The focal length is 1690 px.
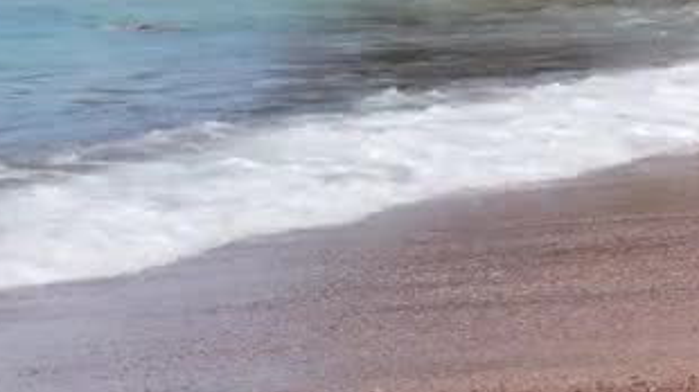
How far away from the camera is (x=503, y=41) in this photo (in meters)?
16.7

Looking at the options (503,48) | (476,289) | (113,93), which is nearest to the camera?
(476,289)

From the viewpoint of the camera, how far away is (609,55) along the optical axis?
49.4 ft

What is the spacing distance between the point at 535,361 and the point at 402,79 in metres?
8.10

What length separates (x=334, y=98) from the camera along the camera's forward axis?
12.8 metres

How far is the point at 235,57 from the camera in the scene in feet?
50.7

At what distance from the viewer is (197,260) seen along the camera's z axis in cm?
743

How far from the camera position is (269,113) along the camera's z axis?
11833mm

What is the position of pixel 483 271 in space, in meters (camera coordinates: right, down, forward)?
(0.56, 0.32, 7.12)

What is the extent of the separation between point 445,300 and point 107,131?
4.96 metres

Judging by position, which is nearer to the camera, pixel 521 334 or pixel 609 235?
pixel 521 334

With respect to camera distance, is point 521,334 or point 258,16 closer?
point 521,334

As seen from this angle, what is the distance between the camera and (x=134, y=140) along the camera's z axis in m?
10.7

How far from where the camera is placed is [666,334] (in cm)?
609

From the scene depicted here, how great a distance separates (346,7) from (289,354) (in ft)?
51.4

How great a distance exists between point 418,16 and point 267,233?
39.8 ft

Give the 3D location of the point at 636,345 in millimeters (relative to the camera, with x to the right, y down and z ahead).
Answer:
(1003, 525, 5951)

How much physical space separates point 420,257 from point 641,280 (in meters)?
1.00

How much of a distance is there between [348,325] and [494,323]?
545 mm

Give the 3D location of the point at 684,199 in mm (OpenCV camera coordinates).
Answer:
(1670, 18, 8542)

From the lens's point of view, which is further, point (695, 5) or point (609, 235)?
point (695, 5)

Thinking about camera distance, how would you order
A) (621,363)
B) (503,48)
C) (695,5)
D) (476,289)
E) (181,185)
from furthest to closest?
(695,5) → (503,48) → (181,185) → (476,289) → (621,363)

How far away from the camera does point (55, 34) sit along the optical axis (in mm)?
17865
